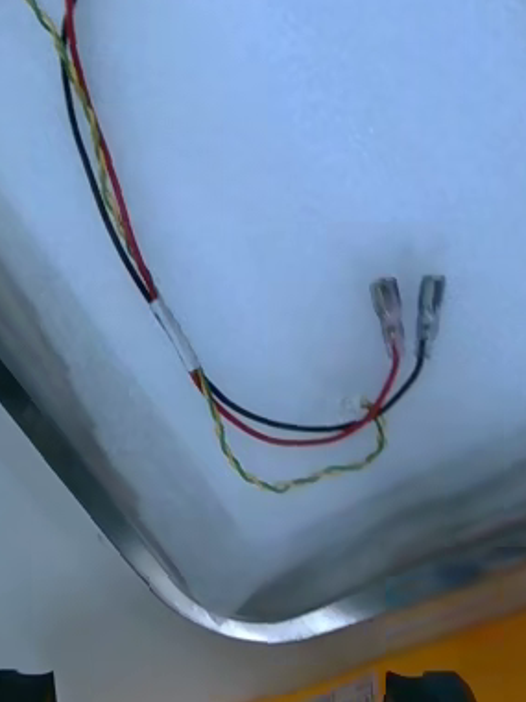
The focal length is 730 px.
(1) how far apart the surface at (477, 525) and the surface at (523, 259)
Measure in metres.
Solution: Around 0.08 metres.
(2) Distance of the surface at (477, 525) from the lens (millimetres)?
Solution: Looks like 210 millimetres.
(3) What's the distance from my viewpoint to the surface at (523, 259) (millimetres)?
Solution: I'd estimate 194 millimetres.
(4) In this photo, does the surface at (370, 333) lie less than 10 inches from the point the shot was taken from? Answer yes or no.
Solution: yes
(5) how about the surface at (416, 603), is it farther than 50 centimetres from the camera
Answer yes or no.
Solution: no
